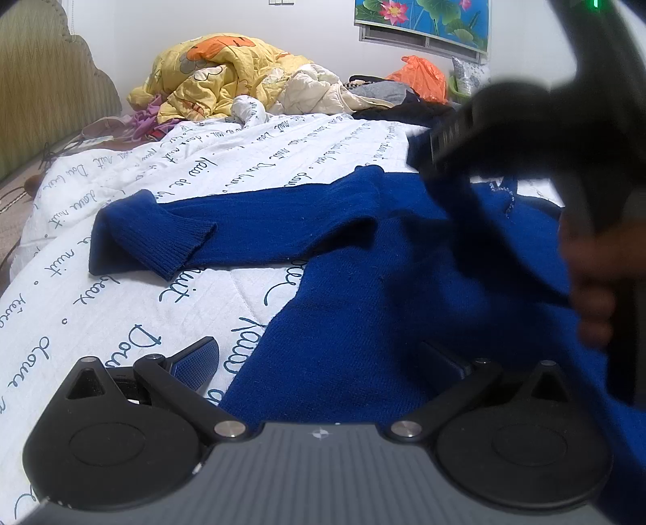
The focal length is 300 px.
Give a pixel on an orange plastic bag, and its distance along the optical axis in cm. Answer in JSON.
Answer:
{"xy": [420, 77], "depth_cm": 123.6}

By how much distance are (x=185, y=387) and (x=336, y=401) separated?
0.210 ft

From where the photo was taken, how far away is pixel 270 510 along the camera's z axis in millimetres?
37

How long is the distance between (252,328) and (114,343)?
0.285ft

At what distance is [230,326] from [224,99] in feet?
2.475

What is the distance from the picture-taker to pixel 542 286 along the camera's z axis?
17.7cm

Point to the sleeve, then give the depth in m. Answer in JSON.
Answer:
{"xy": [161, 242], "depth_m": 0.193}

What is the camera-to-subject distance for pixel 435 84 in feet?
4.030

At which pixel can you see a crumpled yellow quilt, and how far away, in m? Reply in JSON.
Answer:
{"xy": [226, 77], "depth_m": 0.680}

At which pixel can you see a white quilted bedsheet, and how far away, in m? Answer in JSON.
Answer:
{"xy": [121, 306], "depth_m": 0.167}

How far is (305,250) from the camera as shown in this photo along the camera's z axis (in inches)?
7.96

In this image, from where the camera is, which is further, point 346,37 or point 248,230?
point 346,37

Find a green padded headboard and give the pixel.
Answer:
[44, 89]

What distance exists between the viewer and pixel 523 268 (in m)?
0.190

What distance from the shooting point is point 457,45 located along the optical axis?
175.5 centimetres

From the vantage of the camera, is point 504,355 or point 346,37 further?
point 346,37

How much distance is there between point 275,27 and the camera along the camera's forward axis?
153.7 cm

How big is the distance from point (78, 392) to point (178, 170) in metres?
0.350

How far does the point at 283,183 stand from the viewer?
32.0 cm

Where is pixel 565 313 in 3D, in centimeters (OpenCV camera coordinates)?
(17.6, 3.0, 16.2)

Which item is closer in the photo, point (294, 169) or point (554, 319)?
point (554, 319)

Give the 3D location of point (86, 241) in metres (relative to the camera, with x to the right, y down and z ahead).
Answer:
(-0.221, -0.029, 0.222)

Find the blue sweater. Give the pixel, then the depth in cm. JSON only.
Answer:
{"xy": [363, 290], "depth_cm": 17.2}
